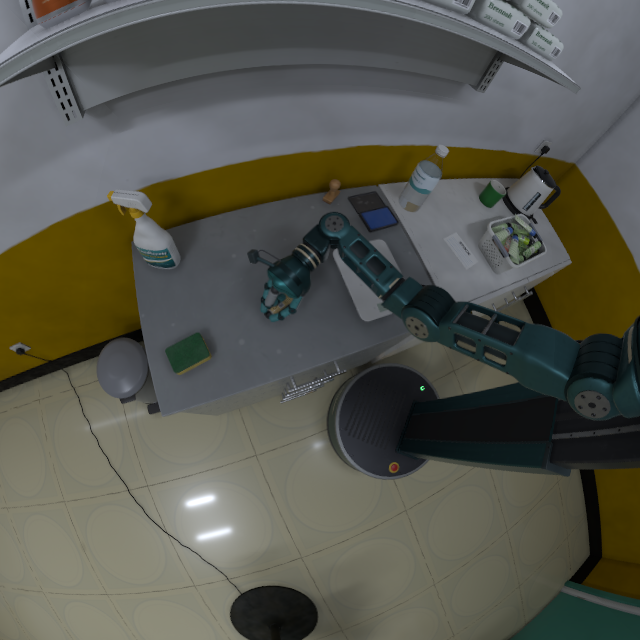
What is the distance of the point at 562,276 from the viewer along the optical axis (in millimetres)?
1543

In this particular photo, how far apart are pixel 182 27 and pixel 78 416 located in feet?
5.665

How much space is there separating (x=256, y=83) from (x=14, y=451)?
7.214 ft

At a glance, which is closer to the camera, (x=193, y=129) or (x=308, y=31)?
(x=308, y=31)

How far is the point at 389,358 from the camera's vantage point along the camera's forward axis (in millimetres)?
1597

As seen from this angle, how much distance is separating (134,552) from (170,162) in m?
1.747

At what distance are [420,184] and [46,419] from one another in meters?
2.115

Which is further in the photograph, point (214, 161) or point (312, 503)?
point (312, 503)

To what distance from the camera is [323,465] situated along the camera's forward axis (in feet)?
4.450

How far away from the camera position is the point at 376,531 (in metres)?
1.272

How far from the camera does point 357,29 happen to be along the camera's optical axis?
0.350m

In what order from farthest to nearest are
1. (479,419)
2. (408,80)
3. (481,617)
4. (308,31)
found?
1. (481,617)
2. (479,419)
3. (408,80)
4. (308,31)

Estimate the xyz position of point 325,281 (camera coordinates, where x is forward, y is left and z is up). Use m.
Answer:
(0.781, -0.014, 0.101)

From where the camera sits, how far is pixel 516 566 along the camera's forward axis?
125.2 centimetres

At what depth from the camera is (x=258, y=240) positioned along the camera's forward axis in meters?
0.789

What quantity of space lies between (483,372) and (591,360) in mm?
1551

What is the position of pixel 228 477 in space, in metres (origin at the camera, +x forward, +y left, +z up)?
(1.259, 0.440, -0.758)

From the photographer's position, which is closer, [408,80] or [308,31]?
[308,31]

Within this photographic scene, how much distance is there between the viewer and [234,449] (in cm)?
131.1

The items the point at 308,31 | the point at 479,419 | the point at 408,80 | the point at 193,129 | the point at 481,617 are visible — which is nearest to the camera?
the point at 308,31

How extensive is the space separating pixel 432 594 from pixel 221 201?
221.4 centimetres

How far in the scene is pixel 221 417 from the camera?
1.351 m

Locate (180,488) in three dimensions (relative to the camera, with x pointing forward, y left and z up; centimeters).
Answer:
(119.4, 68.1, -82.3)
